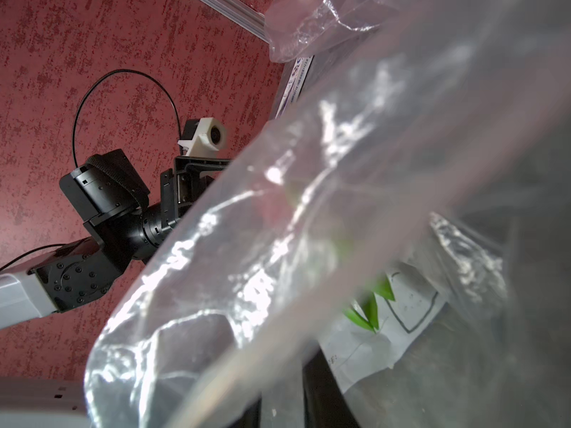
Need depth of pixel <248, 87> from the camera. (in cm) Around 66.2 centimeters.
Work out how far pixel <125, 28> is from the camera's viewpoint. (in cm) Around 54.1 centimeters.
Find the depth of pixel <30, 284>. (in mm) Around 253 millimeters.
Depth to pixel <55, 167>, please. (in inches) Around 20.8 inches.
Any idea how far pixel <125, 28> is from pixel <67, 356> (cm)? Around 75.2 centimeters.
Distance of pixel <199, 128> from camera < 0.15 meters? No.
